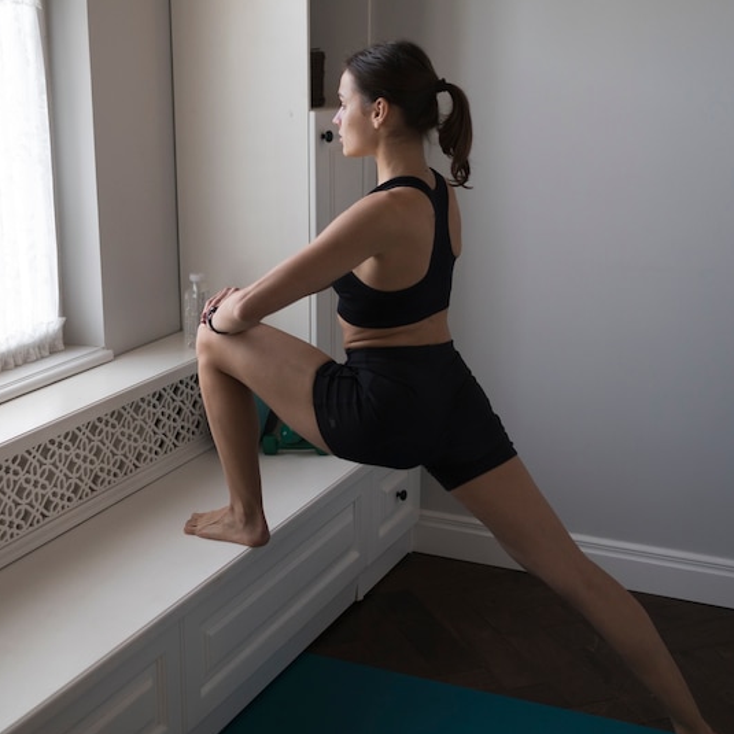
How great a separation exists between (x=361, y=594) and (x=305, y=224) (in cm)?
107

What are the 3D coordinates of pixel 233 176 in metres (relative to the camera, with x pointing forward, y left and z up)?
(3.34, 0.37, 0.53)

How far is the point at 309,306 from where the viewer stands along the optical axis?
11.0ft

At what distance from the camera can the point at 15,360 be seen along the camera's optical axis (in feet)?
9.80

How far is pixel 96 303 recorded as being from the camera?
3.15 m

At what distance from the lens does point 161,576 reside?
2.56 m

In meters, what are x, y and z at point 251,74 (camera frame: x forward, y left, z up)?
(3.24, 0.31, 0.78)

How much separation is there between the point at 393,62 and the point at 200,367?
0.73m

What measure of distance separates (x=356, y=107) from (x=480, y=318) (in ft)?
4.52

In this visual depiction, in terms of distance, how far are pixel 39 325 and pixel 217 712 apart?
107cm

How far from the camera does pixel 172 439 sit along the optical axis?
124 inches

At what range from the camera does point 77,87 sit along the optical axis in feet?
9.87

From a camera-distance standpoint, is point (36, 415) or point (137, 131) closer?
point (36, 415)

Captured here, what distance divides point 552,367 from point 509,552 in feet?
3.68

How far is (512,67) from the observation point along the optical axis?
3.42 meters

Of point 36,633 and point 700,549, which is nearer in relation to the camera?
point 36,633

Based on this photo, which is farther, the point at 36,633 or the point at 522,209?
the point at 522,209

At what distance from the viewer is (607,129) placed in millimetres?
3347

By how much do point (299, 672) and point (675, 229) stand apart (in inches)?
61.7

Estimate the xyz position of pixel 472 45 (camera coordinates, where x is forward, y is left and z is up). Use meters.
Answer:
(3.46, -0.30, 0.92)

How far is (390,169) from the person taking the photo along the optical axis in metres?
2.37
